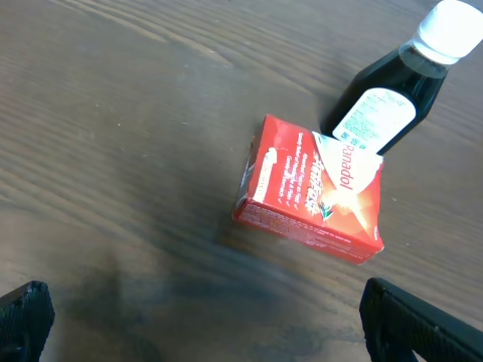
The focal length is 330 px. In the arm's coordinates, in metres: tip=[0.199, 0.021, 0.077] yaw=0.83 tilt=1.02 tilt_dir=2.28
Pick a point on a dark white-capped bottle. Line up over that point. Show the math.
Dark white-capped bottle: pixel (397, 85)
Spot straight below the gripper: (162, 334)
Offset right in the picture: about 0.129 m
Offset up in the picture: about 0.134 m
Picture right, in the arm's axes = (cos(yaw), sin(yaw)) = (cos(0.83), sin(0.83)) = (0.675, 0.738)
Picture up, in the arm's axes = (-sin(yaw), cos(yaw)) = (-0.738, 0.675)
Move = offset right * picture right + offset up * picture up = 0.129 * (0.675, 0.738) + 0.134 * (-0.738, 0.675) = (-0.012, 0.186) m
Goal = tip + move = (0.199, 0.021) + (-0.012, 0.186) = (0.187, 0.207) m
Distance to move = sqrt((-0.012)^2 + 0.186^2) = 0.186 m
Lined up before the move (within 0.02 m)? 0.186 >= 0.02, so no
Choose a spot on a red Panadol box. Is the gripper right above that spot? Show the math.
Red Panadol box: pixel (311, 191)
Spot straight below the gripper: (162, 334)
Offset right in the picture: about 0.081 m
Offset up in the picture: about 0.077 m
Picture right, in the arm's axes = (cos(yaw), sin(yaw)) = (cos(0.83), sin(0.83)) = (0.675, 0.738)
Picture up, in the arm's axes = (-sin(yaw), cos(yaw)) = (-0.738, 0.675)
Move = offset right * picture right + offset up * picture up = 0.081 * (0.675, 0.738) + 0.077 * (-0.738, 0.675) = (-0.002, 0.112) m
Goal = tip + move = (0.199, 0.021) + (-0.002, 0.112) = (0.197, 0.133) m
Distance to move = sqrt((-0.002)^2 + 0.112^2) = 0.112 m
Lined up (within 0.02 m)? 0.112 >= 0.02, so no
